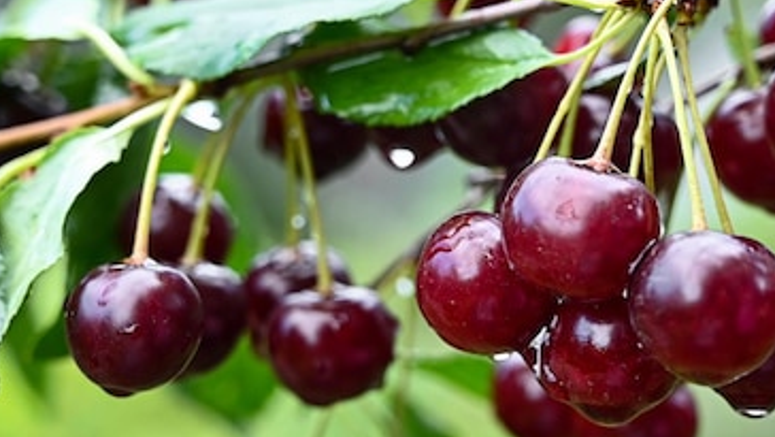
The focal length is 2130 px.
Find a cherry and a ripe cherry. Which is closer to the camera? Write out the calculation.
Cherry: at (710, 305), depth ≈ 26.1 cm
Ripe cherry: at (133, 325), depth ≈ 30.2 cm
Compare the depths: 26.1 < 30.2
Closer to the camera: cherry
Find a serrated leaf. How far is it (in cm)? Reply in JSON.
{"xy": [256, 20], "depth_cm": 32.8}
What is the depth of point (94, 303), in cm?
30.6
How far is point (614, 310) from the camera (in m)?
0.28
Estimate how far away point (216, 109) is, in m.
0.34
